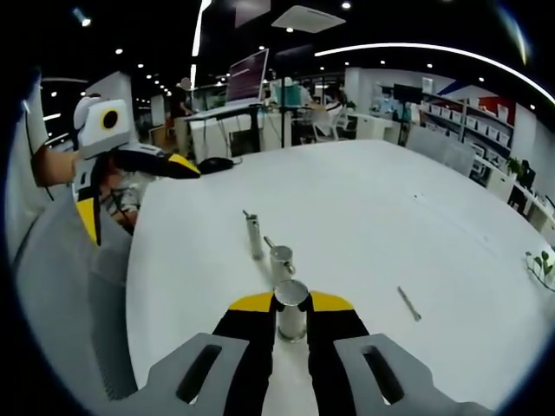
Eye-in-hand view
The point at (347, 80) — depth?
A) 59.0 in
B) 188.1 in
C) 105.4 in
B)
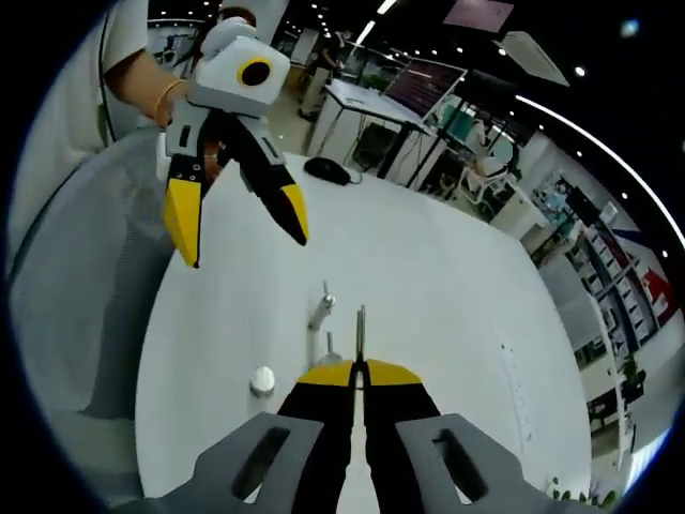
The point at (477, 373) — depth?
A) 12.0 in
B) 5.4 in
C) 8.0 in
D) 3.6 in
A)
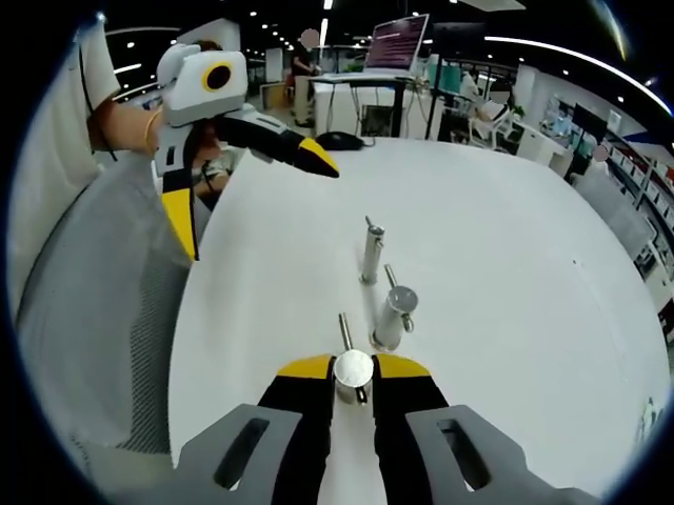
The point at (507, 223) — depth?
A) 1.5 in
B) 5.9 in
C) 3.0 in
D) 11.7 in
D)
